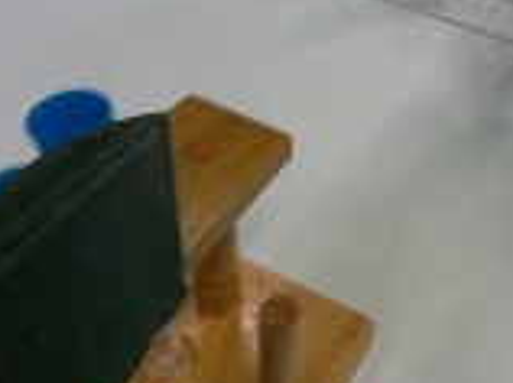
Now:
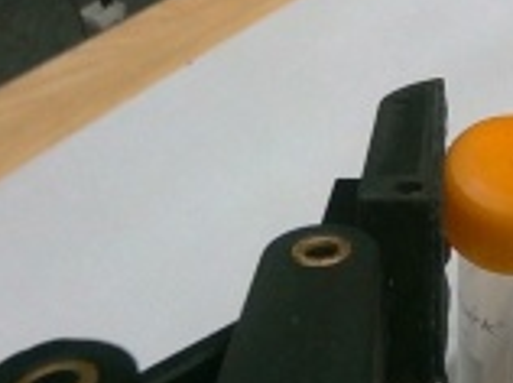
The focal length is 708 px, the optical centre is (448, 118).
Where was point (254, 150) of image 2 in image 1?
out of view
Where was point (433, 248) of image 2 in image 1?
on the gripper
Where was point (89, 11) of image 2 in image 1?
out of view
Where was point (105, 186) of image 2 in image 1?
out of view
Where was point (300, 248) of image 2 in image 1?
on the gripper
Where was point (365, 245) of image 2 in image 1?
on the gripper
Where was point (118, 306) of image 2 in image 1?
out of view
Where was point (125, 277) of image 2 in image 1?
out of view
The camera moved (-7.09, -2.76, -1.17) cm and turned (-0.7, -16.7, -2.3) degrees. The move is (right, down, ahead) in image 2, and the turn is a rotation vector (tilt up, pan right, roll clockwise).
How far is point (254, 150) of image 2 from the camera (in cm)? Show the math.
Same point in image 1: out of view, so can't triangulate
Depth by eye ≈ 35.6 cm
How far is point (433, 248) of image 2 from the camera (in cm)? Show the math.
Same point in image 1: it moves with the camera, so can't triangulate
Depth by eye ≈ 7.7 cm
